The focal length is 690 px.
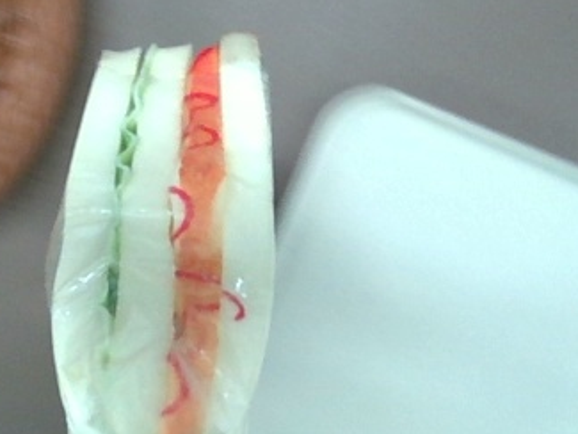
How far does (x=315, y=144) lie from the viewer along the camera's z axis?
0.394 meters

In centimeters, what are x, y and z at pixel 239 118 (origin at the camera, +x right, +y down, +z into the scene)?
(-1.1, -2.1, 15.1)

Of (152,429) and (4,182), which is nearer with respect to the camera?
(152,429)

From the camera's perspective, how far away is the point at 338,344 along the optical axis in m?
0.419

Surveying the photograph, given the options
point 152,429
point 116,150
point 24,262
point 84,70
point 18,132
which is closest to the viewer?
point 152,429

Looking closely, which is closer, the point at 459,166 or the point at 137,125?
the point at 137,125

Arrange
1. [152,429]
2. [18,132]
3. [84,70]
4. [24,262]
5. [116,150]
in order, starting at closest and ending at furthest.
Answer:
[152,429]
[116,150]
[18,132]
[84,70]
[24,262]

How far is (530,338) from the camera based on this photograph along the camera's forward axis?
424 mm

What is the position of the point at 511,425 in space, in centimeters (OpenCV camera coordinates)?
(13.5, 12.9, 43.5)

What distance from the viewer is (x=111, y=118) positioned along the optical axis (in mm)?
152

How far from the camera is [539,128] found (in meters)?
0.402

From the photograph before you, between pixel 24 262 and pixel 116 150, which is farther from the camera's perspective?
pixel 24 262

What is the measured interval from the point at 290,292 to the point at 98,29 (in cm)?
18.6

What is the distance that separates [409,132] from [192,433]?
294mm

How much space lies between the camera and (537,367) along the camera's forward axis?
1.405ft

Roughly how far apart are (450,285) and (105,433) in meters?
0.317

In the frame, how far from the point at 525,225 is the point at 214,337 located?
1.034 feet

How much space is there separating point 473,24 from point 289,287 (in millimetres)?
177

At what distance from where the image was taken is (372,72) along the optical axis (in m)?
0.390

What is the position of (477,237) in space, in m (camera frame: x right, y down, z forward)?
(0.107, 0.012, 0.410)

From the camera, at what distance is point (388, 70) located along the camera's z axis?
391 millimetres

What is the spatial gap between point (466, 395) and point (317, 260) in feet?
0.411

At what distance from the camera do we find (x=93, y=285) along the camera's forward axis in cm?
13.2
